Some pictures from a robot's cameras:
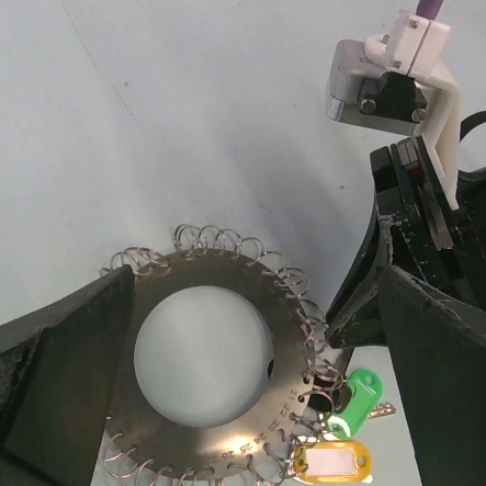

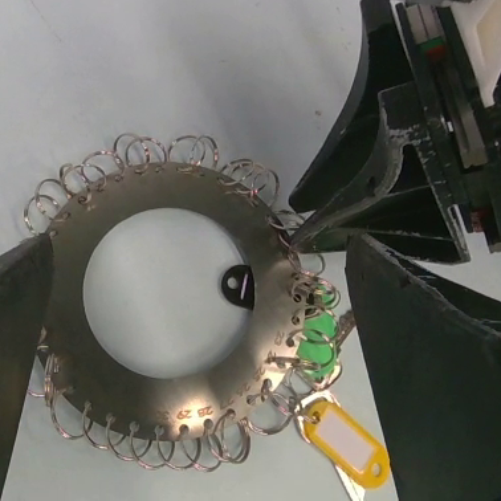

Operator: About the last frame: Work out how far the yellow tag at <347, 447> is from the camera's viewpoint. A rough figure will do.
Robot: 26 centimeters
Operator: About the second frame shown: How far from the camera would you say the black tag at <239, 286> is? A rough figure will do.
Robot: 28 centimeters
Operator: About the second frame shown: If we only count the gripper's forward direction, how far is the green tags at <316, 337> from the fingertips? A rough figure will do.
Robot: 3 centimeters
